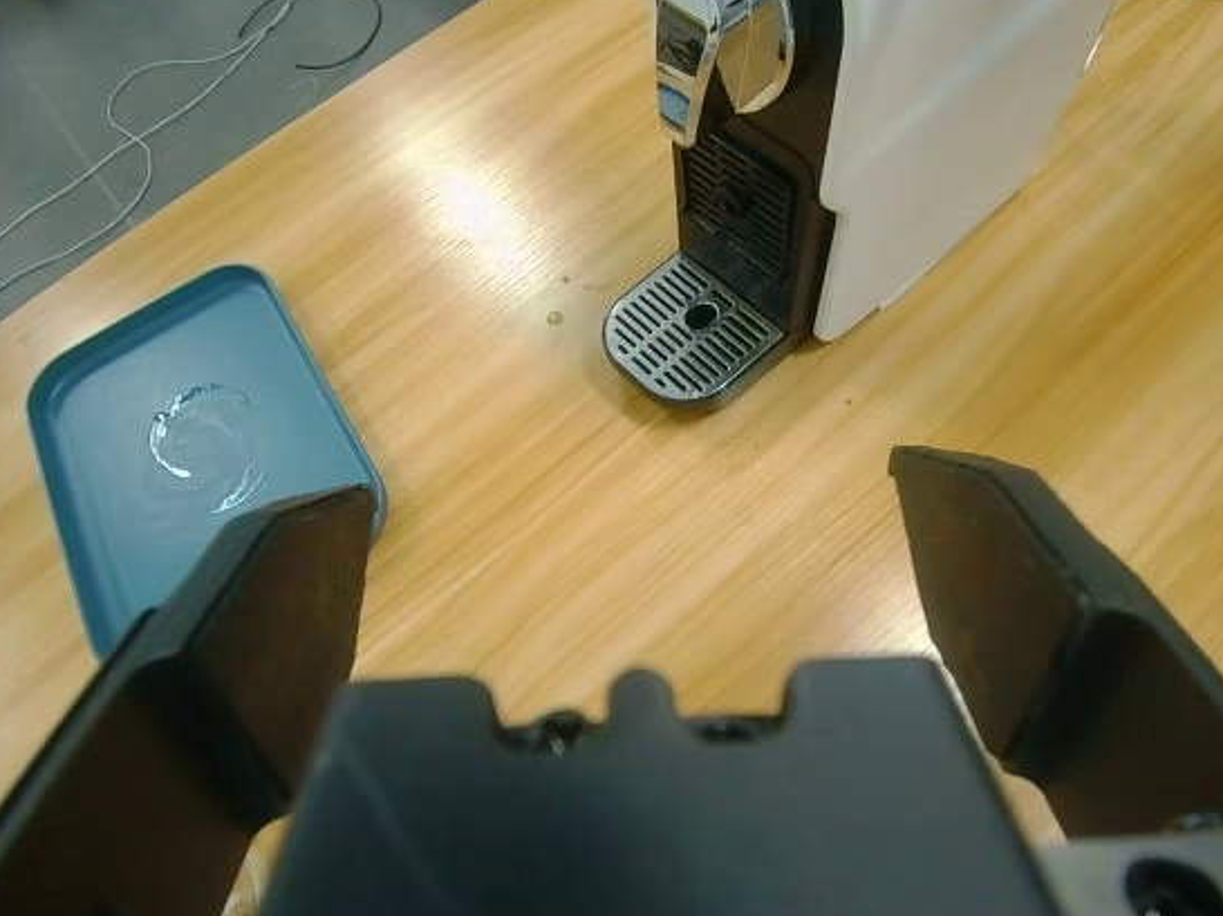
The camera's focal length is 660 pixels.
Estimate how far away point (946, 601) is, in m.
0.102
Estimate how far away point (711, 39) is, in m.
0.219
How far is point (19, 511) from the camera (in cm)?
39.3
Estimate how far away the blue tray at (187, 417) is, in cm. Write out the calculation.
Physical size ≈ 17.2 cm
Edge pixels: (55, 508), (330, 388)
Size in pixels = √((330 − 55)² + (508 − 388)²) = 300 px
Depth = focal length × physical size ÷ size in pixels = 660 × 17.2 ÷ 300 = 37.8 cm
